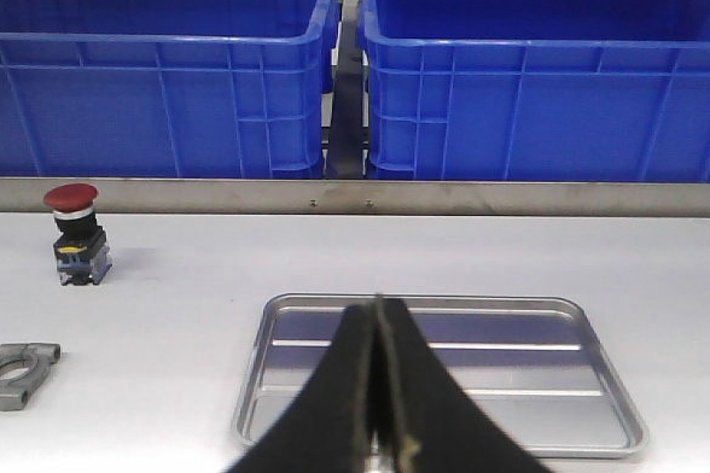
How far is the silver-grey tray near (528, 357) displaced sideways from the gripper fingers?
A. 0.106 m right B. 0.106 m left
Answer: A
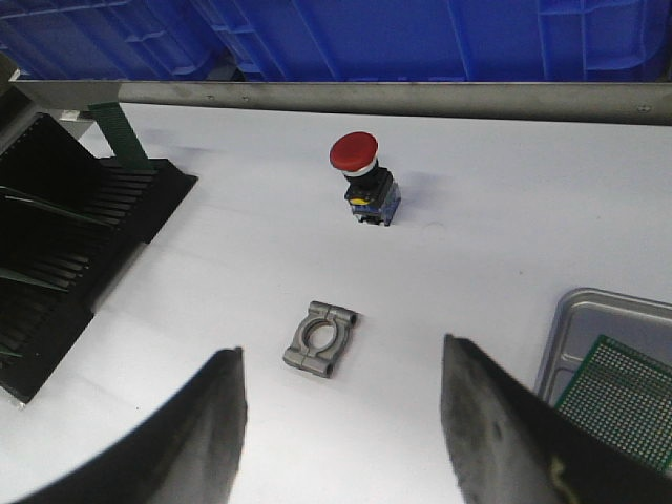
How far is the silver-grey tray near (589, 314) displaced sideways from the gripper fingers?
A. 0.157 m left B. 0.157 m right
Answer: B
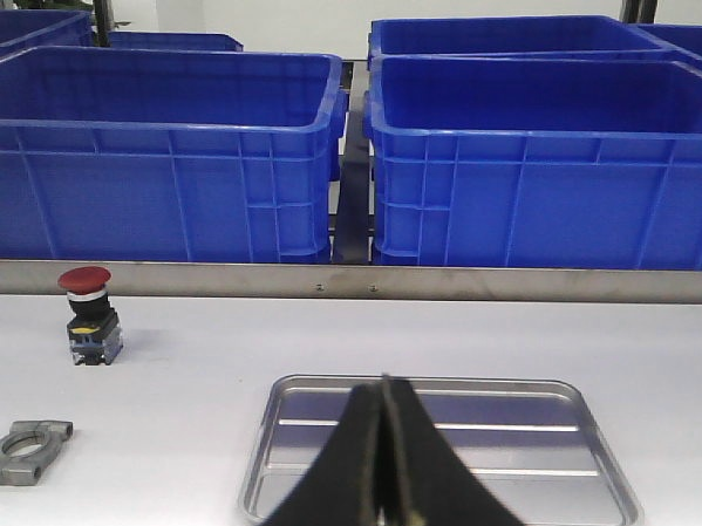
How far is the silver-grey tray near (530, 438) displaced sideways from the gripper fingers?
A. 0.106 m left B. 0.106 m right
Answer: B
